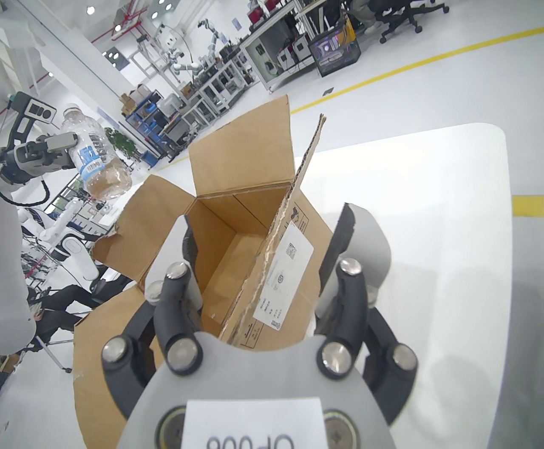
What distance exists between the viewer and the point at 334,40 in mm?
2215

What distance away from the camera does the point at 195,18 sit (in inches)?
187.31

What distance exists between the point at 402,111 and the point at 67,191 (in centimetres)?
705.8

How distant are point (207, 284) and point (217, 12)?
633.8 cm

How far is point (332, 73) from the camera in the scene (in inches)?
96.86

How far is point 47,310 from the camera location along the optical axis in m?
1.673

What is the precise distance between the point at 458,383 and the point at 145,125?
6.042 meters

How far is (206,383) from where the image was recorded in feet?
0.168

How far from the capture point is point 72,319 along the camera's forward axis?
1.713 meters

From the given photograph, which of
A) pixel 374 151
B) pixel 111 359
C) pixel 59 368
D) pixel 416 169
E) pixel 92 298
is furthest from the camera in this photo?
pixel 59 368

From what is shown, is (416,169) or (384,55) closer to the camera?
(416,169)

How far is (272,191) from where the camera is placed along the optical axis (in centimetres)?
32.3

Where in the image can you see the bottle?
(96, 156)

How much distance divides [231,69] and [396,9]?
3.632m

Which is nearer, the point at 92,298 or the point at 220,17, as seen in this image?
the point at 92,298

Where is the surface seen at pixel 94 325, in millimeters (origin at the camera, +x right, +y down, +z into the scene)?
(-272, 174, 314)

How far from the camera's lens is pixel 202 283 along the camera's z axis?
0.512 metres

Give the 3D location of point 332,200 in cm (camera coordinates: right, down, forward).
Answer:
(14.7, -3.7, 44.0)
